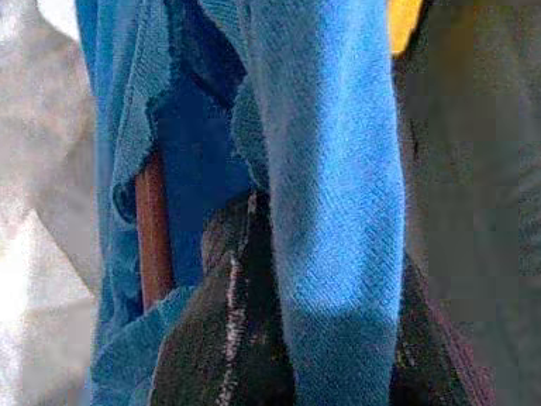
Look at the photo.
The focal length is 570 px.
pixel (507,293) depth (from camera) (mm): 610
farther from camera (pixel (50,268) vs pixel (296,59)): pixel (50,268)
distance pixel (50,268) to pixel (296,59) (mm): 784
